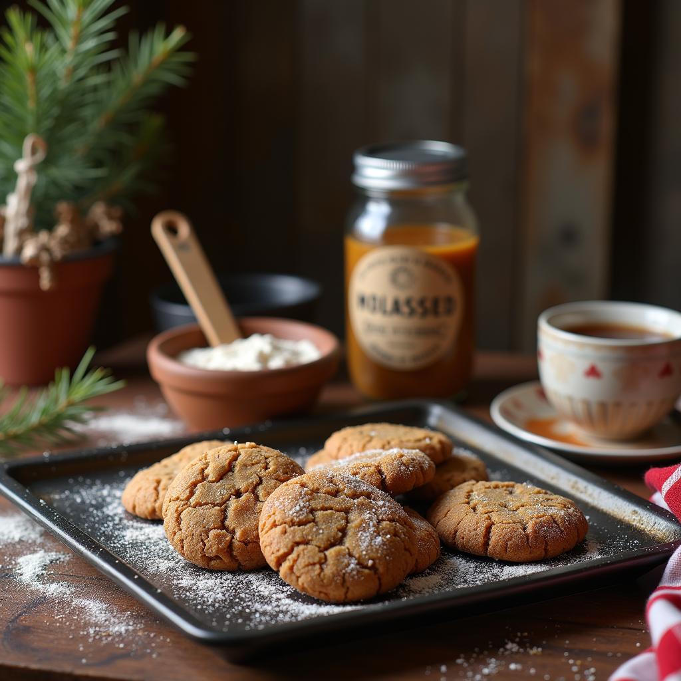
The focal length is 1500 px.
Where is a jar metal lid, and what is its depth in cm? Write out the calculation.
Position in the image: (409, 164)
Opposite edges: (355, 168), (466, 161)
Span in the image = √((466 - 355)² + (168 - 161)²) = 111 px
Actual span ≈ 6.8 cm
Distance from the camera = focal length · actual span / span in the image = 1500 · 6.8 / 111 = 91.9 cm
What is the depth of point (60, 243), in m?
0.934
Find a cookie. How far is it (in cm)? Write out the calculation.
Position in the image: (508, 521)
Opposite edges: (427, 514), (587, 529)
Span in the image = √((587 - 427)² + (529 - 514)²) = 161 px
Actual span ≈ 7.5 cm
Distance from the camera = focal length · actual span / span in the image = 1500 · 7.5 / 161 = 69.9 cm
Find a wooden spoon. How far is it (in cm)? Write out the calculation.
Position in the image: (195, 276)
Opposite edges: (162, 211), (227, 341)
Span in the image = √((227 - 162)² + (341 - 211)²) = 145 px
Actual span ≈ 9.0 cm
Distance from the camera = focal length · actual span / span in the image = 1500 · 9.0 / 145 = 93.1 cm
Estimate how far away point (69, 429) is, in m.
0.869
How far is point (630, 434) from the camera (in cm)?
85.5
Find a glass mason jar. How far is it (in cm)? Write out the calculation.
Position in the image: (410, 272)
Opposite edges: (408, 396), (410, 143)
Span in the image = √((410 - 408)² + (396 - 143)²) = 253 px
Actual span ≈ 15.6 cm
Distance from the camera = focal length · actual span / span in the image = 1500 · 15.6 / 253 = 92.5 cm
